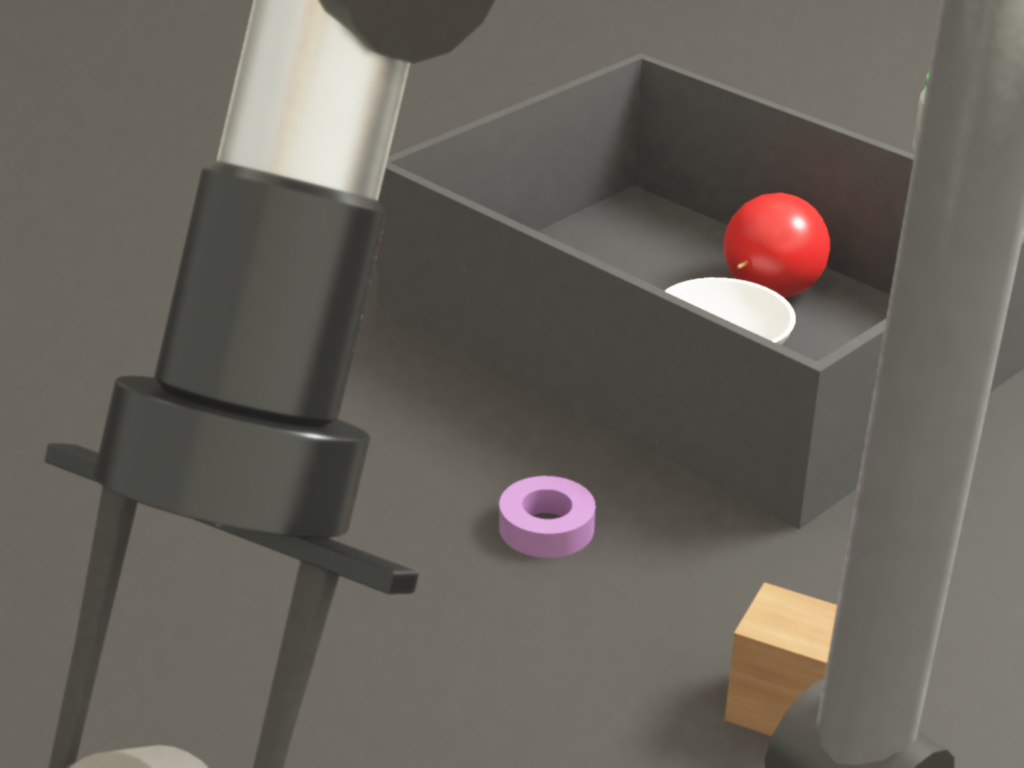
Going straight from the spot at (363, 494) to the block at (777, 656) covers 0.33 meters.
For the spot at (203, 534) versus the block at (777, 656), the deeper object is the spot at (203, 534).
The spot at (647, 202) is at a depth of 1.52 meters.
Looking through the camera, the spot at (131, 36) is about 1.82 meters away.
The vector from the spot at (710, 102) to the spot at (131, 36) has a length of 0.67 meters.
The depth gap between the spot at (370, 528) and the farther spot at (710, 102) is 0.31 meters.
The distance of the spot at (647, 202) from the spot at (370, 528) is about 0.50 meters.
